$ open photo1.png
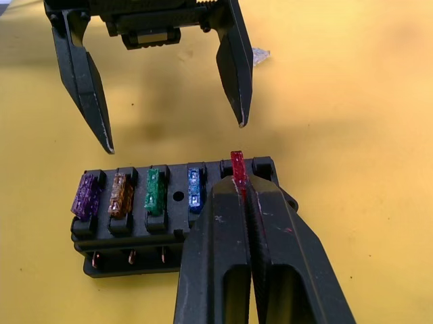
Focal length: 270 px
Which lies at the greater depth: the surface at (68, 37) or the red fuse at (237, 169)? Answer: The surface at (68, 37), I'd say.
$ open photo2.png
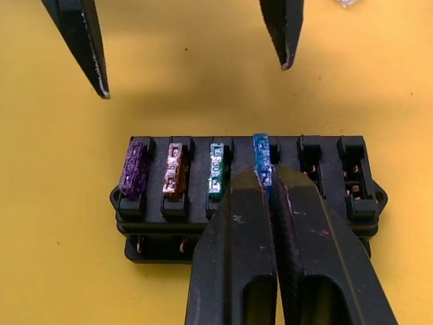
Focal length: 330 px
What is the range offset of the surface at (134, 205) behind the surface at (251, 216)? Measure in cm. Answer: Around 5.0 centimetres, I think.
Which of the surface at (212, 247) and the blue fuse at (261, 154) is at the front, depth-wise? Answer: Going with the surface at (212, 247).
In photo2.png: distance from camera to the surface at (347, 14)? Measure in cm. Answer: Estimated at 19.4 centimetres.
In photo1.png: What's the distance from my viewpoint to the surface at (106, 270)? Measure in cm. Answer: It's roughly 13.2 centimetres from the lens.
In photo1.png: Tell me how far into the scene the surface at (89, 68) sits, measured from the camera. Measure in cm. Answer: Estimated at 13.9 centimetres.
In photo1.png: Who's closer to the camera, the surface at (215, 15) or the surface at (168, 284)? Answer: The surface at (168, 284) is nearer.
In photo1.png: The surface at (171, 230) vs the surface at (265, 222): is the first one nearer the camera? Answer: no
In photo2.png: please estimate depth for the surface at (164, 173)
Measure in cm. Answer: It's roughly 13.0 centimetres from the lens.
